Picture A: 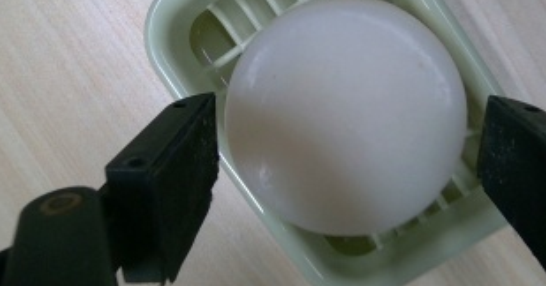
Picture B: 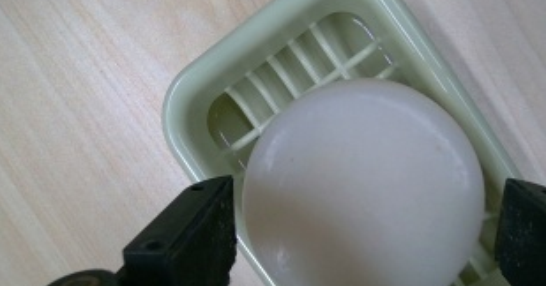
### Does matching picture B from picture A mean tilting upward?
yes

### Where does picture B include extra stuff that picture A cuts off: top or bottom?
top

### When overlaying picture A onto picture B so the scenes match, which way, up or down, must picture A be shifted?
down

